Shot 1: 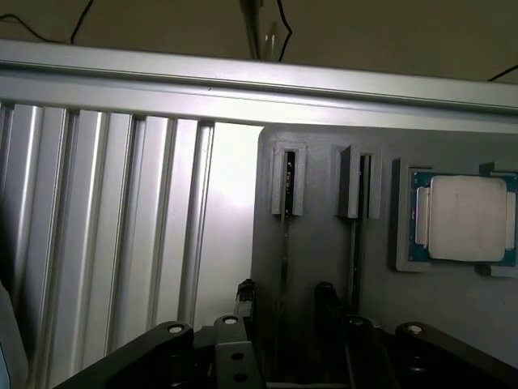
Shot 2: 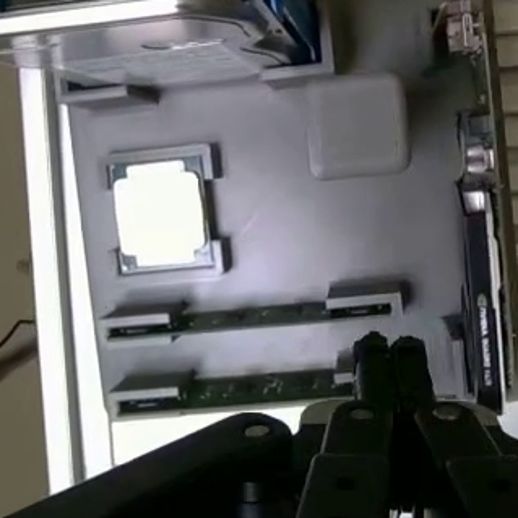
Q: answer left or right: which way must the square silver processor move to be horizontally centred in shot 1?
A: Left
